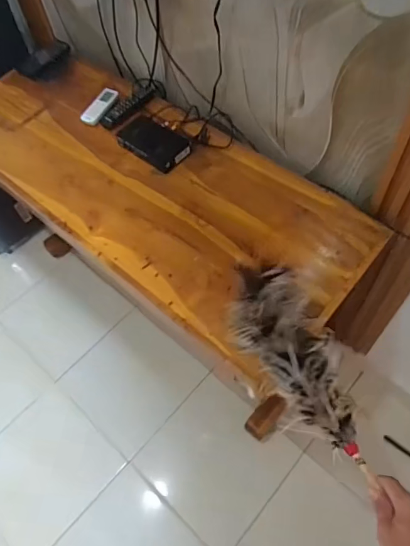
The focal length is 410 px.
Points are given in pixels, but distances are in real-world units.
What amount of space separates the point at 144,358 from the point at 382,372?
2.858ft

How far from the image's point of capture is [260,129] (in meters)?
1.018

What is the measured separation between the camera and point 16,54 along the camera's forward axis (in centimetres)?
139.0

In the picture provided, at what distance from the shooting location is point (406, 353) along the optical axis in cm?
135.3

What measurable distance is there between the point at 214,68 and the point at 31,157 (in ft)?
1.720

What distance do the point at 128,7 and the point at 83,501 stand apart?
5.207ft

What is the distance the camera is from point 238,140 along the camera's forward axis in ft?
3.417

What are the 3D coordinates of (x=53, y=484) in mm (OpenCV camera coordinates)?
(-551, 769, 1507)

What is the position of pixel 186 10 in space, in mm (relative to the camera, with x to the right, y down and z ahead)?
(-41, -593, 936)

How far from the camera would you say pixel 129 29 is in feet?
3.593

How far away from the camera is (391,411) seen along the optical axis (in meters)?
1.396

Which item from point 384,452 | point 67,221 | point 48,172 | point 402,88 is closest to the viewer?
point 402,88

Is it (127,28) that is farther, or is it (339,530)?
(339,530)

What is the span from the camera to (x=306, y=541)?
1203 millimetres

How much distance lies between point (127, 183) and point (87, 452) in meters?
1.073

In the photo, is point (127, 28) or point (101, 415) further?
point (101, 415)

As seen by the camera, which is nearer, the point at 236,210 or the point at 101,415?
the point at 236,210

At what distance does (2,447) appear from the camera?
4.909 ft

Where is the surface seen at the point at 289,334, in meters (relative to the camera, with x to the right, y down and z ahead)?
(0.135, 0.099, 0.660)

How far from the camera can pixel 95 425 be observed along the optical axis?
61.86 inches

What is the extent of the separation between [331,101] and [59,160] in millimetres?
675

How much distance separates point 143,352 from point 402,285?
0.988m

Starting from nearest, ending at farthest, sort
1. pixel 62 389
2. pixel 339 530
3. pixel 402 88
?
pixel 402 88, pixel 339 530, pixel 62 389
